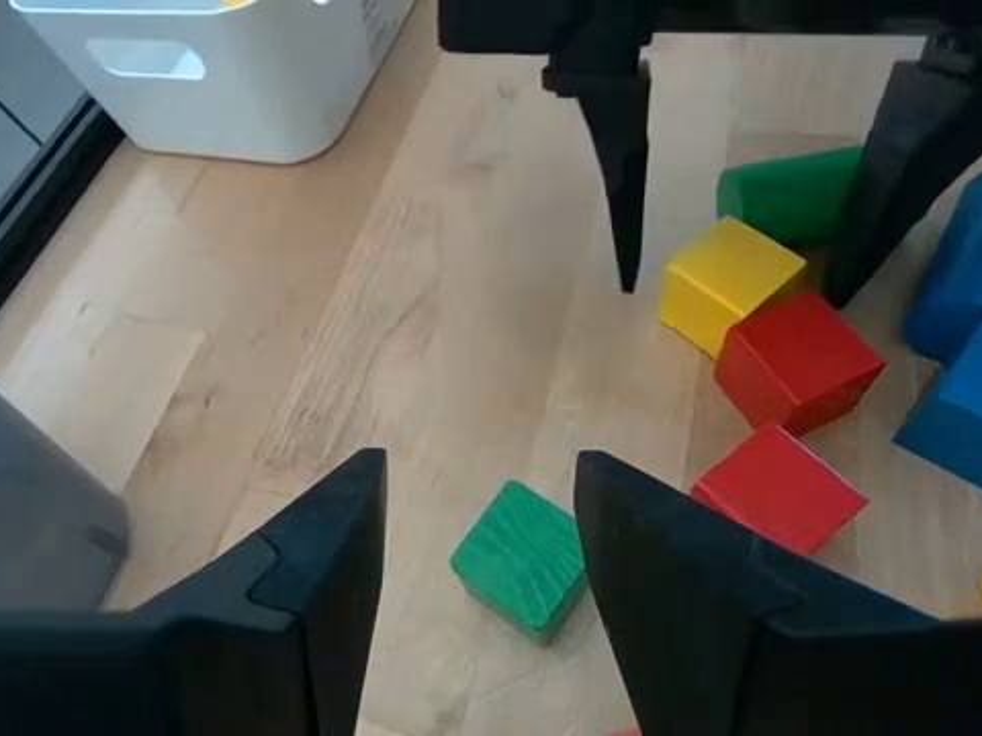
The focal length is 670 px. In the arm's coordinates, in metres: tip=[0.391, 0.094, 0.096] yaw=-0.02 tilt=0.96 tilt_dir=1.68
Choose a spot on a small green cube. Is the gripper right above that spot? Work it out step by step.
Small green cube: pixel (518, 559)
Spot straight below the gripper: (512, 606)
Offset right in the picture ≈ 0.003 m
Offset up in the picture ≈ 0.012 m
Picture right, in the arm's axes = (cos(yaw), sin(yaw)) = (cos(-0.02), sin(-0.02)) = (1.000, -0.020)
Picture up, in the arm's axes = (-sin(yaw), cos(yaw)) = (0.020, 1.000)
Move = offset right · picture right + offset up · picture up = 0.003 · (1.000, -0.020) + 0.012 · (0.020, 1.000) = (0.003, 0.012) m
Goal = tip + move = (0.391, 0.094) + (0.003, 0.012) = (0.394, 0.106) m
Distance to move = √(0.003² + 0.012²) = 0.012 m
Lined up (within 0.02 m)? 0.012 < 0.02, so yes
